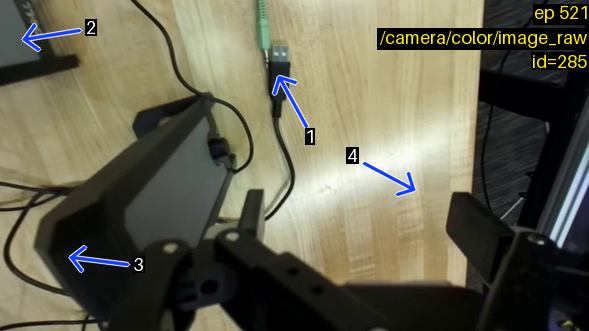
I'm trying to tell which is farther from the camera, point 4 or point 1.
point 4
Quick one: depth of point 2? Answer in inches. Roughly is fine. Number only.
8
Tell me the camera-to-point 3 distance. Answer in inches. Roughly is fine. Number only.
4
